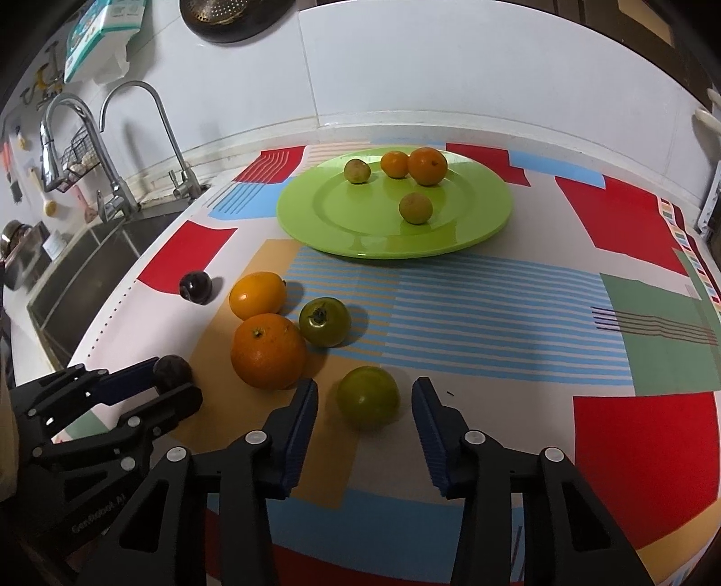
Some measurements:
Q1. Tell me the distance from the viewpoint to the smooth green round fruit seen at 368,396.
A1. About 112 millimetres.

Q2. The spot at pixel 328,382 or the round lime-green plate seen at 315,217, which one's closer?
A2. Should be the spot at pixel 328,382.

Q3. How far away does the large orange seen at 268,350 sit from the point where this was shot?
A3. The large orange seen at 268,350 sits about 123 millimetres away.

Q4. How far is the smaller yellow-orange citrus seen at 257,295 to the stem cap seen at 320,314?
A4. Around 46 millimetres.

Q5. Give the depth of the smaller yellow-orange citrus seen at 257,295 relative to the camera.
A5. Depth: 155 millimetres.

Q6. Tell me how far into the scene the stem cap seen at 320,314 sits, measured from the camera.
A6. Maybe 138 millimetres.

